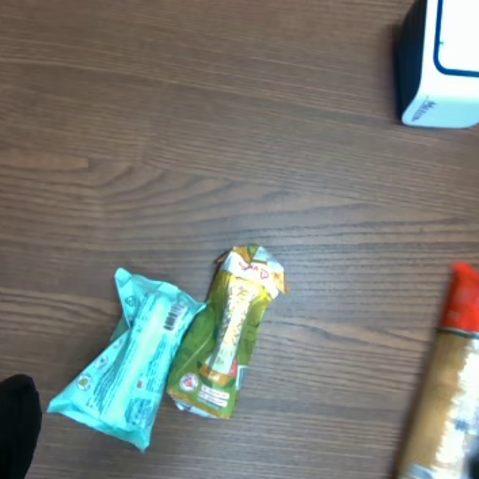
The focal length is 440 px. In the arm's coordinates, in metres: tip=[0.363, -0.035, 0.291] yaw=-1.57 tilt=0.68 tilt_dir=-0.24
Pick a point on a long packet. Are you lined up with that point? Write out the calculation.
Long packet: pixel (212, 360)
Going straight down, the gripper lands at: (200, 353)
Error right in the picture ~ 0.010 m
Error up in the picture ~ -0.005 m
Picture right, in the arm's axes = (cos(yaw), sin(yaw)) = (cos(-1.57), sin(-1.57)) = (0.001, -1.000)
Picture up, in the arm's axes = (-sin(yaw), cos(yaw)) = (1.000, 0.001)
Move = error right * picture right + error up * picture up = 0.010 * (0.001, -1.000) + (-0.005) * (1.000, 0.001) = (-0.005, -0.010) m
Target = tip + move = (0.363, -0.035) + (-0.005, -0.010) = (0.358, -0.045) m
Distance to move = sqrt((-0.005)**2 + (-0.010)**2) = 0.011 m
Lined up (within 0.02 m)? 0.011 < 0.02, so yes
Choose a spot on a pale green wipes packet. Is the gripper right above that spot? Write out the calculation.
Pale green wipes packet: pixel (113, 398)
Going straight down, the gripper lands at: (200, 353)
Error right in the picture ~ -0.064 m
Error up in the picture ~ -0.033 m
Picture right, in the arm's axes = (cos(yaw), sin(yaw)) = (cos(-1.57), sin(-1.57)) = (0.001, -1.000)
Picture up, in the arm's axes = (-sin(yaw), cos(yaw)) = (1.000, 0.001)
Move = error right * picture right + error up * picture up = -0.064 * (0.001, -1.000) + (-0.033) * (1.000, 0.001) = (-0.033, 0.064) m
Target = tip + move = (0.363, -0.035) + (-0.033, 0.064) = (0.330, 0.029) m
Distance to move = sqrt((-0.033)**2 + 0.064**2) = 0.072 m
Lined up (within 0.02 m)? 0.072 >= 0.02, so no
